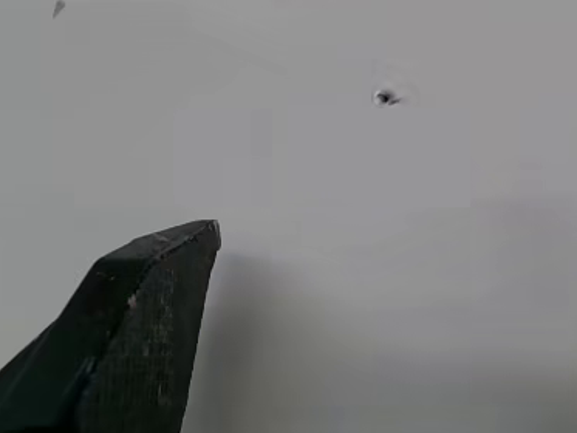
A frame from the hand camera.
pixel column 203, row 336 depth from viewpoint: 11 cm
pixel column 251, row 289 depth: 11 cm
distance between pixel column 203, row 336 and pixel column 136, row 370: 4 cm
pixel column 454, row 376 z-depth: 10 cm
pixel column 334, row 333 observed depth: 11 cm
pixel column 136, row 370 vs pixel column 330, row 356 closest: pixel column 136, row 370
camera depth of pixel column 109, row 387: 7 cm
